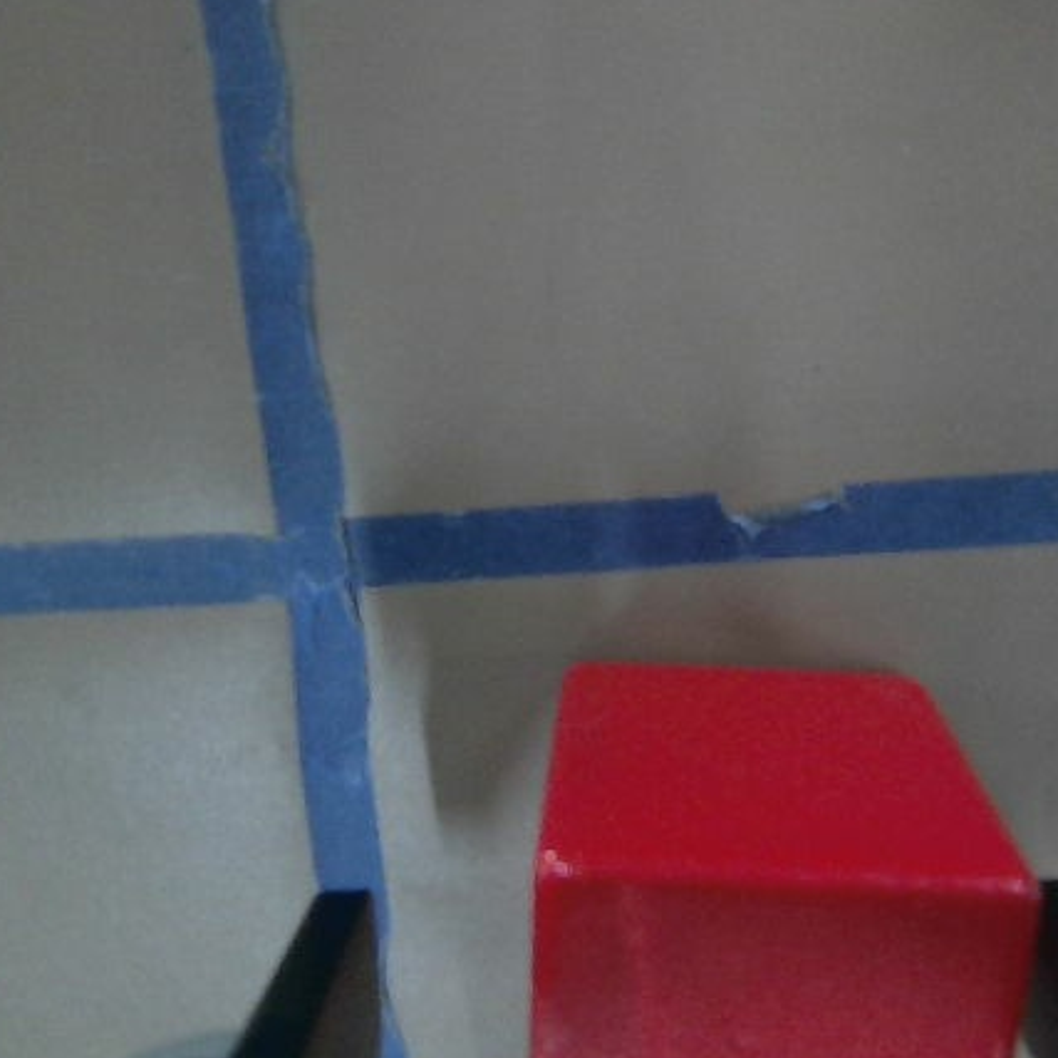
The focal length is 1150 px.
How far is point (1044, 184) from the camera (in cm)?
14.1
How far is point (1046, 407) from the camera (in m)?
0.148
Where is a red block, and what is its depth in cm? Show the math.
Location: (786, 893)
Edge pixels: (536, 880), (1034, 880)
Span in the image = 1034 - 536 = 498 px
Physical span ≈ 4.8 cm
Distance from the camera = focal length · physical span / span in the image = 1150 · 4.8 / 498 = 11.1 cm
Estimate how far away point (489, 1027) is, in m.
0.173
